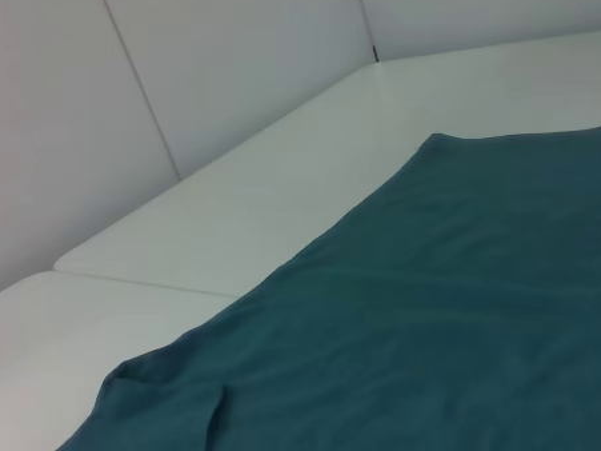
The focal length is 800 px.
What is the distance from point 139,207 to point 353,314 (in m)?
0.516

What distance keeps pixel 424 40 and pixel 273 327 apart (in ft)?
2.299

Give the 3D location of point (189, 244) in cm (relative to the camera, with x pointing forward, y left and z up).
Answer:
(78.2, 10.7, -1.9)

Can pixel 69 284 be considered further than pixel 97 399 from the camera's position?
Yes

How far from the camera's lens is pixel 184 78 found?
1021 millimetres

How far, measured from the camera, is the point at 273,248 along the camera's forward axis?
69.9 centimetres

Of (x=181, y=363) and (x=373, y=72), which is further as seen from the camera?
(x=373, y=72)

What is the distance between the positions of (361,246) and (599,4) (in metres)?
0.511

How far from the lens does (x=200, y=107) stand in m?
1.041

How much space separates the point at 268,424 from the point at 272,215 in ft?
1.130

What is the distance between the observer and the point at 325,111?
1.074m

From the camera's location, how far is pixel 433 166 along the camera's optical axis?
74.7 centimetres

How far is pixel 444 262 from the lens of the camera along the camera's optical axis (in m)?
0.567

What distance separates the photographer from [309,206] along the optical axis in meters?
0.766

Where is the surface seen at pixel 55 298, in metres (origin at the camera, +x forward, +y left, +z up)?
(0.774, 0.232, -0.069)

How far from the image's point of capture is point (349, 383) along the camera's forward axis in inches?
18.43

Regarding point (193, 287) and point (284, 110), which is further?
point (284, 110)
